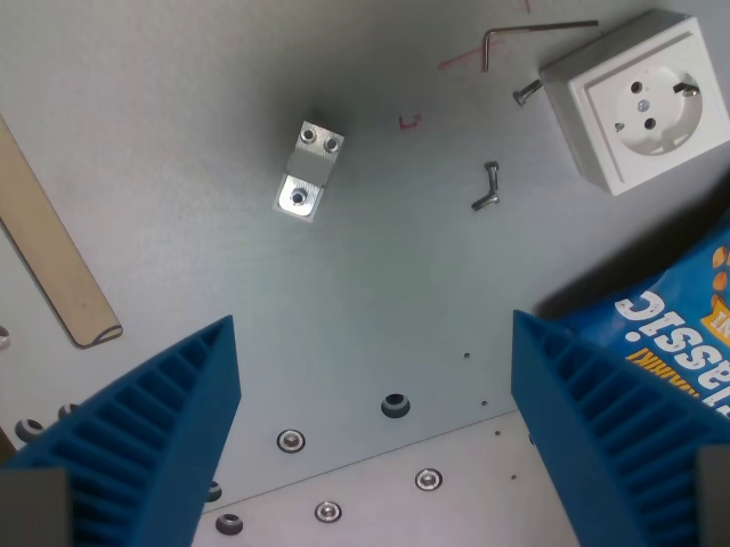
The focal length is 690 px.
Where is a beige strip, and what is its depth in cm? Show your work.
Pixel: (51, 256)
Edge pixels: (16, 250), (62, 224)
Size in the image = sqrt((62 - 16)^2 + (250 - 224)^2) = 53 px
True size ≈ 3.7 cm
Depth = focal length * true size / size in the image = 690 * 3.7 / 53 = 48.2 cm
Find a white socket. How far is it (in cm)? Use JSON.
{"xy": [639, 100], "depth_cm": 39.6}
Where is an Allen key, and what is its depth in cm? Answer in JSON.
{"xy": [530, 29], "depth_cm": 41.4}
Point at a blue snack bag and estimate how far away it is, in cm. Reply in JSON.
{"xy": [684, 313], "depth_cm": 45.2}
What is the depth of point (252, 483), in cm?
55.6
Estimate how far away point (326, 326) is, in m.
0.496
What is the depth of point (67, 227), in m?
0.453
